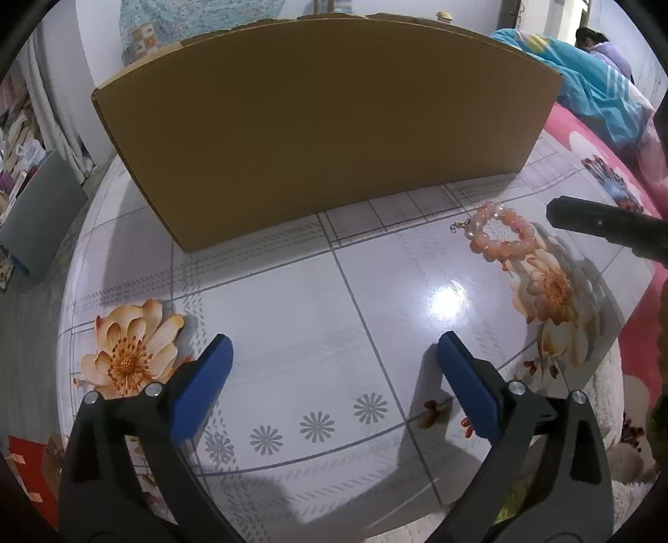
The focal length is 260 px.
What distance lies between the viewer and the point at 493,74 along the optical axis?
0.305 feet

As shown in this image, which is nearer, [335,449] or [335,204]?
[335,449]

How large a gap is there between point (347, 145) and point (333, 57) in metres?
0.048

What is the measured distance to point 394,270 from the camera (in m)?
0.136

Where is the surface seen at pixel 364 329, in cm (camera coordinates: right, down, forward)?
(1.3, 3.0, 11.9)

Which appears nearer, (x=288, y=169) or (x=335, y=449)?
(x=335, y=449)

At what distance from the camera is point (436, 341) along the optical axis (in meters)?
0.115

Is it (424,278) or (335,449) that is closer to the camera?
(335,449)

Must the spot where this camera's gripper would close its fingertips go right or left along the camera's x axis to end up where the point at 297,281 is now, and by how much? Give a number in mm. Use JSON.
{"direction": "left", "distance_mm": 20}

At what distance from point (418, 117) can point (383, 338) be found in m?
0.114

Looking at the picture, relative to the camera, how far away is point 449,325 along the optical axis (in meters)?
0.119

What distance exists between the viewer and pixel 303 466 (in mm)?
85

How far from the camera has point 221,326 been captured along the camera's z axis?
119 mm

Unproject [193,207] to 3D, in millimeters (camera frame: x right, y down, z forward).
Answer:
(-74, -30, 115)

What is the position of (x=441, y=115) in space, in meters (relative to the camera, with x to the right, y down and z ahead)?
(0.058, -0.083, 0.116)

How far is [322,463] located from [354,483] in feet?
0.057

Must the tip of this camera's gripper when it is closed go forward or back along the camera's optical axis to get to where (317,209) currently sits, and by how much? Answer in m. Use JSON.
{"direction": "forward", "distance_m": 0.022}

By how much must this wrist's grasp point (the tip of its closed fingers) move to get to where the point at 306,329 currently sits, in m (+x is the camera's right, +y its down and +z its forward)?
(-0.014, -0.005, -0.011)

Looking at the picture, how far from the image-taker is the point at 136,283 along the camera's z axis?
0.128 m

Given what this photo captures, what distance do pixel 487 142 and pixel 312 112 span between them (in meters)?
0.130

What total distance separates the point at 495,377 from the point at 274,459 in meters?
0.095

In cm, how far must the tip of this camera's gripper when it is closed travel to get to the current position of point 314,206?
7.4

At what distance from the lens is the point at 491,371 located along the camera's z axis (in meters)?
0.075

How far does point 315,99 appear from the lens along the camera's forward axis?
91 mm

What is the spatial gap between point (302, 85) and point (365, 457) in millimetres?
156
